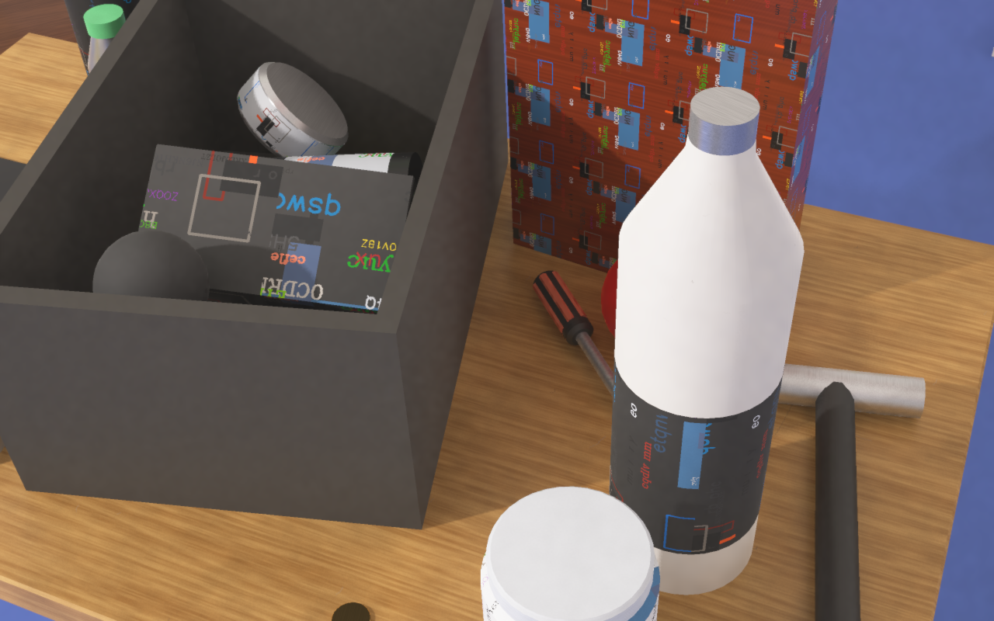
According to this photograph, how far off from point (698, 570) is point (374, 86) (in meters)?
0.480

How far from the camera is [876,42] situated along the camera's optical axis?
8.855 feet

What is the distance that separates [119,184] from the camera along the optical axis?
0.875m

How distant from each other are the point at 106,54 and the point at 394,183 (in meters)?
0.242

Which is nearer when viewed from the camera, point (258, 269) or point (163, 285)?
point (163, 285)

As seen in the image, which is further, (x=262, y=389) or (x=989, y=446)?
(x=989, y=446)

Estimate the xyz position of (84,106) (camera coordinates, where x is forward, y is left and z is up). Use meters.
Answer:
(0.818, 0.271, 0.134)

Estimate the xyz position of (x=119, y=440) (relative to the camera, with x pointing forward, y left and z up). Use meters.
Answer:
(0.752, 0.227, -0.078)

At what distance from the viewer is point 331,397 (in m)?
0.695

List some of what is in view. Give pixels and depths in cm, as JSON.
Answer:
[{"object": "hammer", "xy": [840, 467], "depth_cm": 76.0}, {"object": "box", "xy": [281, 226], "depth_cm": 77.8}]

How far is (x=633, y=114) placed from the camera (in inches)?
32.52

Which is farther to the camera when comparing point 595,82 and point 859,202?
point 859,202

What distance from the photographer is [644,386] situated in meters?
0.625

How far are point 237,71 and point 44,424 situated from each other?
36.7 cm

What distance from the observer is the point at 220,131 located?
104.7cm

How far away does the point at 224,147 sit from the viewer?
1059mm

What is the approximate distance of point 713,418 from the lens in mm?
621

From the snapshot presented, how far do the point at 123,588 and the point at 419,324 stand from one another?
24.1 cm
